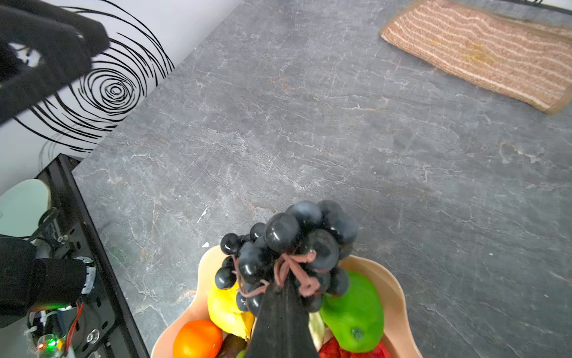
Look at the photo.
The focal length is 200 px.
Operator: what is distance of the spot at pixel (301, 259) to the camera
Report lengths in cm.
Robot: 9.5 centimetres
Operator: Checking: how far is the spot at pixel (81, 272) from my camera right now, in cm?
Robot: 29.1 centimetres
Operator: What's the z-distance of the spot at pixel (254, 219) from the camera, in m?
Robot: 0.290 metres
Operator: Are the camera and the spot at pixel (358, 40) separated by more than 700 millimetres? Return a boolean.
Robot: false
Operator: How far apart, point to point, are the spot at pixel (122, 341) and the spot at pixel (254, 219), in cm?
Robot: 23.4 centimetres
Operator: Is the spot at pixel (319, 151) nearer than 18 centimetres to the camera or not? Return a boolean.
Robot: false
